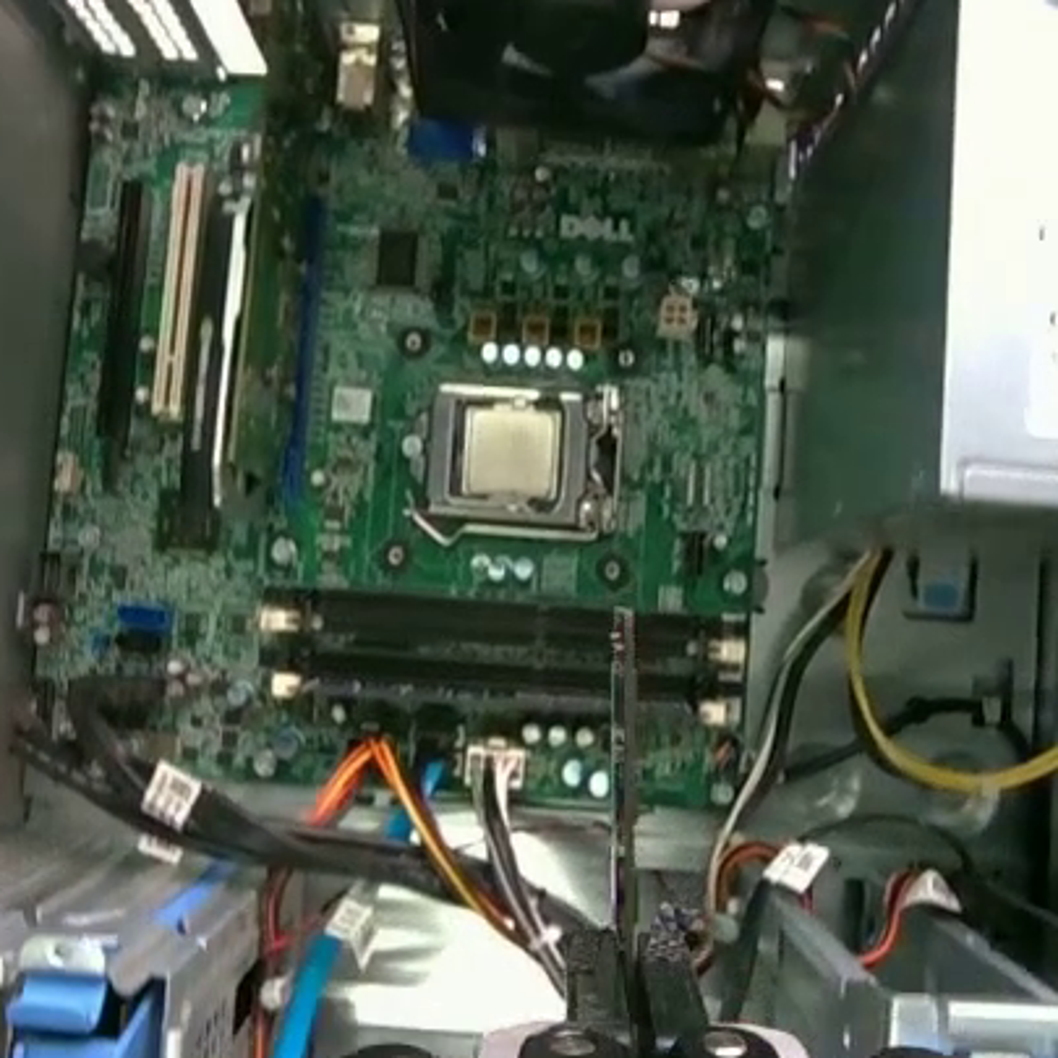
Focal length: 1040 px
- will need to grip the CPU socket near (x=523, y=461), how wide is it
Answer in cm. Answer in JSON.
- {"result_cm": 6.5}
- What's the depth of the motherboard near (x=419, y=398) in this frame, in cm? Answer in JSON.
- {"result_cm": 36.2}
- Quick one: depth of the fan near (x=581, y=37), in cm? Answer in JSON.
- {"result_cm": 27.1}
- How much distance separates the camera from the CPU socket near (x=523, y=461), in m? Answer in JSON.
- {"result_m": 0.357}
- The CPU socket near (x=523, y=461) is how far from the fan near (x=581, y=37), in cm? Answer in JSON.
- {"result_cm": 13.5}
